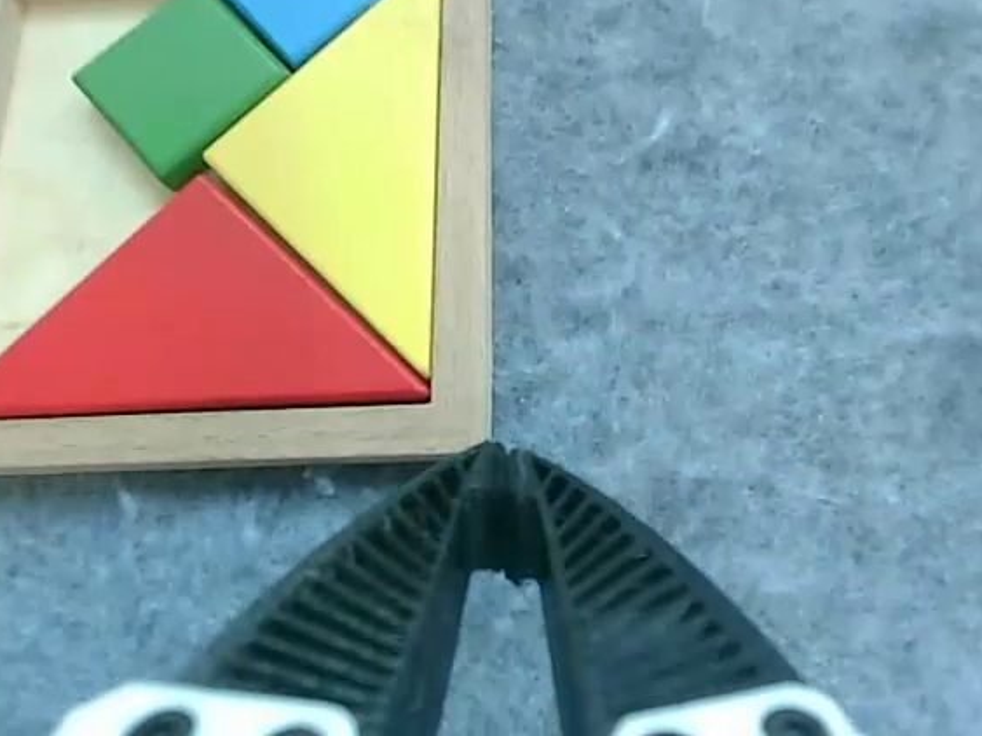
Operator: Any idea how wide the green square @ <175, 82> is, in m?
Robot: 0.033 metres
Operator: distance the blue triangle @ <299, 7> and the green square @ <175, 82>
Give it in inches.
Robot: 1.2 inches
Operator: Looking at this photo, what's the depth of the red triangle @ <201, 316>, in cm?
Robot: 14.8 centimetres
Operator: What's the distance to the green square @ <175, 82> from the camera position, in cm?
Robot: 16.3 centimetres
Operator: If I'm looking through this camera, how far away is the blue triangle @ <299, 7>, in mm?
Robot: 168 millimetres
